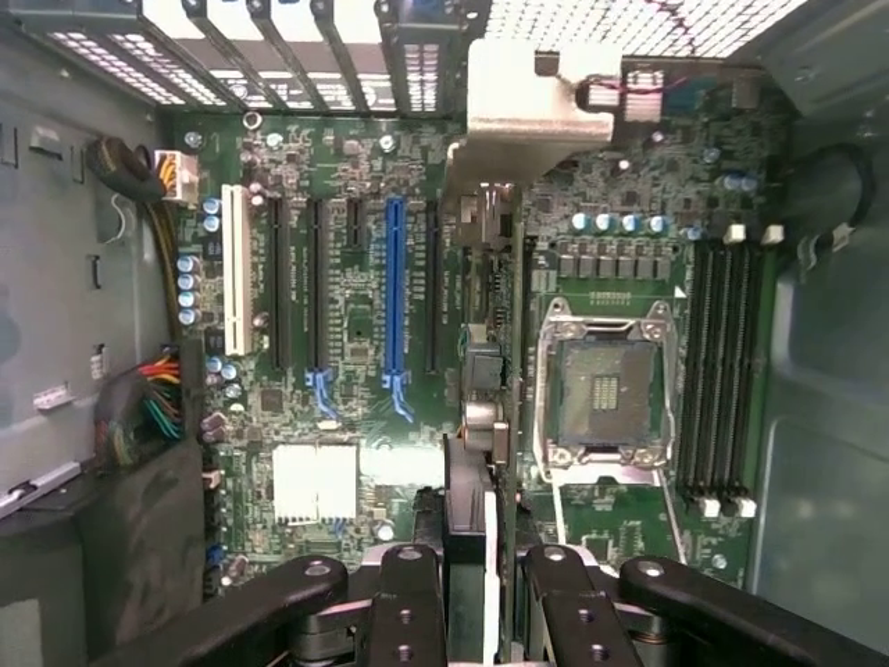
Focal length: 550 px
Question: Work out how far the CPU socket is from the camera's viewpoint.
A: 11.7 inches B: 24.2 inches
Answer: A

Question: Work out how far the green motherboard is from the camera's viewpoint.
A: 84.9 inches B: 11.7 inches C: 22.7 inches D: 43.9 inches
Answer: B

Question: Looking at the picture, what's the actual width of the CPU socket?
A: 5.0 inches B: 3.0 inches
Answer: B

